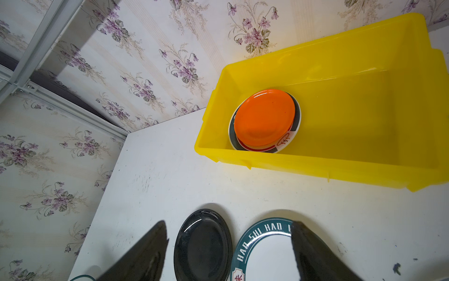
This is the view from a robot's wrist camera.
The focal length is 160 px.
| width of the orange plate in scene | 5.9 inches |
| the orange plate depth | 15.4 inches |
